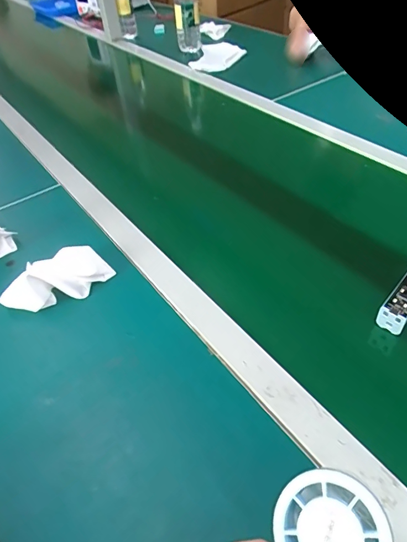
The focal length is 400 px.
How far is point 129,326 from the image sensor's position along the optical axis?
447mm

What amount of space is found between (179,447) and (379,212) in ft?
5.015

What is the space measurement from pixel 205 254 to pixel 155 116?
63.2 centimetres

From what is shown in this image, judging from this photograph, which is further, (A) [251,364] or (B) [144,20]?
(B) [144,20]

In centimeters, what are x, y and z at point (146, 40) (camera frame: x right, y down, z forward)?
(-19.0, -77.7, 133.4)

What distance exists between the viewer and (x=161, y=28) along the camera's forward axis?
1321mm

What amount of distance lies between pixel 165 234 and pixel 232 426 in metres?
1.605

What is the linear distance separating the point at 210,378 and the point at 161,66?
4.362ft

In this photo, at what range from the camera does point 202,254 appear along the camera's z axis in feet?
6.060

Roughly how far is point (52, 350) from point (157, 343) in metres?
0.114

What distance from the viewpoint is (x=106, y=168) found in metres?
1.721

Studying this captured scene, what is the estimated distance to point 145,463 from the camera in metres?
0.344

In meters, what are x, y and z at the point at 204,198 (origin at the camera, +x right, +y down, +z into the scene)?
(0.007, -0.326, 1.791)

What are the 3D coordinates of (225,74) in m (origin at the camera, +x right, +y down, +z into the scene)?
(0.059, -0.515, 1.037)

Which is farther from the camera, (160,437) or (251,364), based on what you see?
(251,364)

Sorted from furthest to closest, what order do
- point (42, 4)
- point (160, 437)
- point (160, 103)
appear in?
point (42, 4)
point (160, 103)
point (160, 437)

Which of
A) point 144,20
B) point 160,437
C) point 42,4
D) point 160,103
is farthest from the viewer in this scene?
point 42,4

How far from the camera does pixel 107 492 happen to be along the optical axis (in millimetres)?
327

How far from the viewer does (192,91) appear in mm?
1243

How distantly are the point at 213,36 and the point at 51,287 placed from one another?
42.76 inches

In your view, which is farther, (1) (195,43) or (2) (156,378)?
(1) (195,43)

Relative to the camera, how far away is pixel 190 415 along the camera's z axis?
1.218 feet

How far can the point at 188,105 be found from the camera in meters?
1.281
